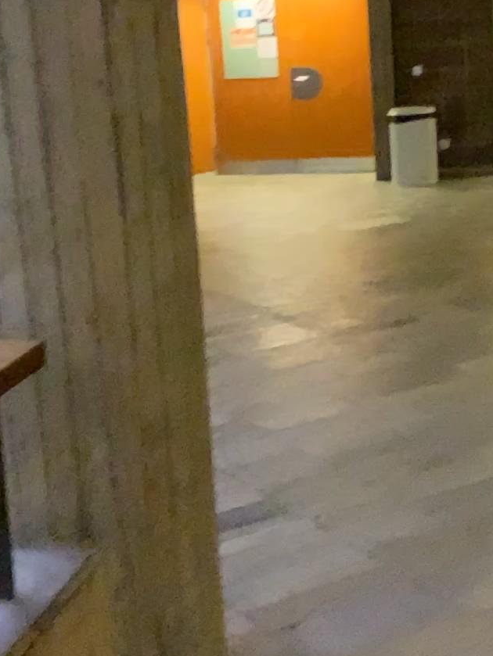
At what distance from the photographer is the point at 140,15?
235 cm

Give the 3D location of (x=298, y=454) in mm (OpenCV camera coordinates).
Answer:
(184, 444, 4402)

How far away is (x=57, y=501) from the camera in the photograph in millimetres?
2504

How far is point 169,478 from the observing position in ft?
8.52

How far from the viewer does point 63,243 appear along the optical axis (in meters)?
2.39

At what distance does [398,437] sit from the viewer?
449 centimetres

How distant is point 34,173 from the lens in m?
2.35

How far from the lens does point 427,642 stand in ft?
9.86

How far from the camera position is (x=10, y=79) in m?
2.31

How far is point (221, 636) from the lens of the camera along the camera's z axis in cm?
307
